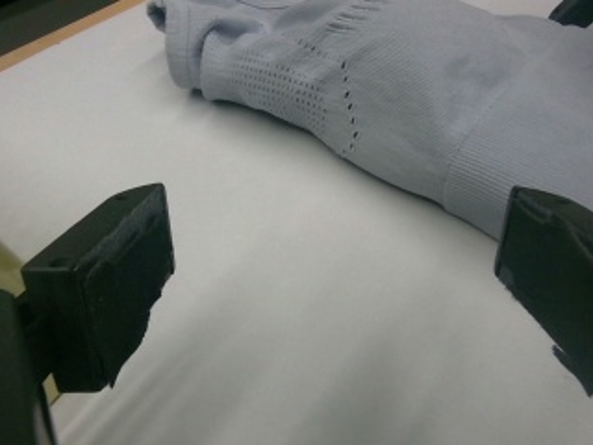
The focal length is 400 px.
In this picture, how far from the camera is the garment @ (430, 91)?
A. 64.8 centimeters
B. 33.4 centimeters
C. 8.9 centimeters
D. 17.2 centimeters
D. 17.2 centimeters
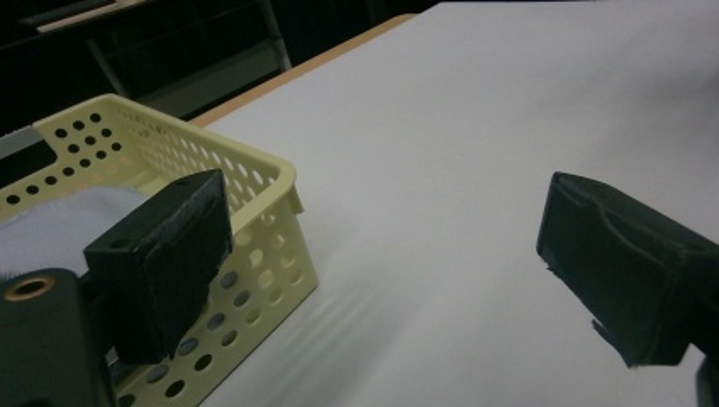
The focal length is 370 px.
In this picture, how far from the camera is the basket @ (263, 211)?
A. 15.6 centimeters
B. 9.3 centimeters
A. 15.6 centimeters
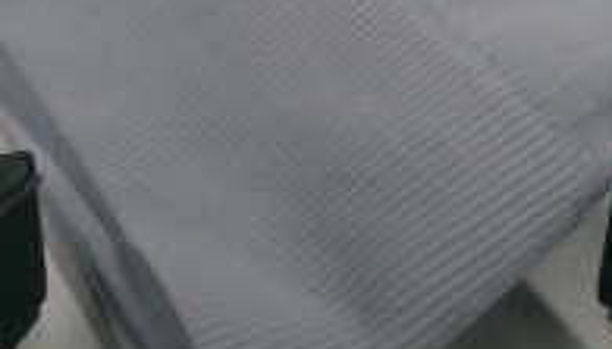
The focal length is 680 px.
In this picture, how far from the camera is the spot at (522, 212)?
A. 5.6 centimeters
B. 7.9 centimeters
B. 7.9 centimeters
